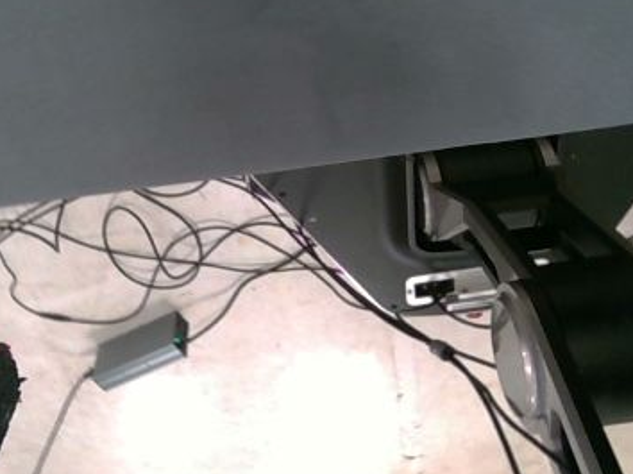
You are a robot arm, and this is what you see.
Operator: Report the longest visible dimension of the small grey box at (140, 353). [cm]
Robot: About 21.7 cm.
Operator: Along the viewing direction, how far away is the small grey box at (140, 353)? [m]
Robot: Around 1.368 m.
